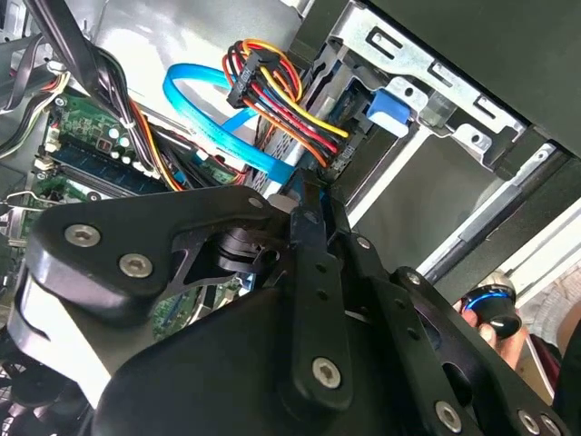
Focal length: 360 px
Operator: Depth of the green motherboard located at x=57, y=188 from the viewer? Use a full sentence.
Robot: In this image, the depth of the green motherboard located at x=57, y=188 is roughly 311 millimetres.
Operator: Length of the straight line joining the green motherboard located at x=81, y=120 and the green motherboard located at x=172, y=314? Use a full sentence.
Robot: The vector from the green motherboard located at x=81, y=120 to the green motherboard located at x=172, y=314 has a length of 206 millimetres.
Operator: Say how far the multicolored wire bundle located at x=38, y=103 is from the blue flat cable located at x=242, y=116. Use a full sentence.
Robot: A straight line from the multicolored wire bundle located at x=38, y=103 to the blue flat cable located at x=242, y=116 would be 163 millimetres long.
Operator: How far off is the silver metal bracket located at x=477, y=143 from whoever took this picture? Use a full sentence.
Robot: From the lens, the silver metal bracket located at x=477, y=143 is about 148 millimetres away.
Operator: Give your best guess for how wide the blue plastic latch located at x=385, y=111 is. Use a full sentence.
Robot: The blue plastic latch located at x=385, y=111 has a width of 15 millimetres.
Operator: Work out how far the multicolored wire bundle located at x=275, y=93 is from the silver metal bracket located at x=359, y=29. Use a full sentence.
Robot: A string stretched from the multicolored wire bundle located at x=275, y=93 to the silver metal bracket located at x=359, y=29 would measure 45 millimetres.
